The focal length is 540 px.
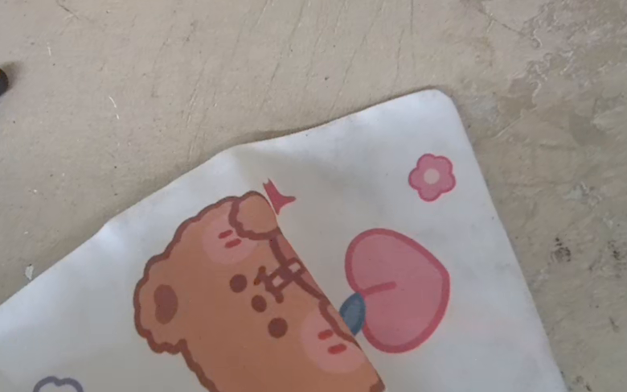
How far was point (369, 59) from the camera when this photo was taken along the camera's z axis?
0.323 m

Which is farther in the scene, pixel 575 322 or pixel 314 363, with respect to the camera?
pixel 575 322

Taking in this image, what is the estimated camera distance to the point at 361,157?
29.9 centimetres

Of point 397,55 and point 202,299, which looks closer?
point 202,299

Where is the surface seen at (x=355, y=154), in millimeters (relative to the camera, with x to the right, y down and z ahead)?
(21, -20, 299)

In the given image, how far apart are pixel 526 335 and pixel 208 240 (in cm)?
15.2

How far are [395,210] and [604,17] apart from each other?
0.157m

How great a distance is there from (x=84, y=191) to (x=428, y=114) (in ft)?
0.653

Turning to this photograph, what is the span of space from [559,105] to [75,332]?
0.882ft

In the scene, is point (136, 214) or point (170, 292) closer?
point (170, 292)

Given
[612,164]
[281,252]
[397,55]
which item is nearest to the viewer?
[281,252]

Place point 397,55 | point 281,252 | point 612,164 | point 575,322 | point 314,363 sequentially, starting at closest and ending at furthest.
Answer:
1. point 314,363
2. point 281,252
3. point 575,322
4. point 612,164
5. point 397,55

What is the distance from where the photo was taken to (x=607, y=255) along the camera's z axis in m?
0.269

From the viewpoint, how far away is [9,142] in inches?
12.67

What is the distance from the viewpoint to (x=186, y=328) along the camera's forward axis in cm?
21.9

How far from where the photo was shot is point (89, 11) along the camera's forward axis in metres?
0.357

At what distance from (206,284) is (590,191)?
0.194m

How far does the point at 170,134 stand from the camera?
314 mm

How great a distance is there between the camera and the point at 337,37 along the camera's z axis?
0.331 metres

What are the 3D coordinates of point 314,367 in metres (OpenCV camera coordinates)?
(0.000, 0.059, 0.198)

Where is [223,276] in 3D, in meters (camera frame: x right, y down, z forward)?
(-0.038, 0.032, 0.222)

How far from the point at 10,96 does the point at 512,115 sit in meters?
0.302

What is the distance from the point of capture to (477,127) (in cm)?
30.1
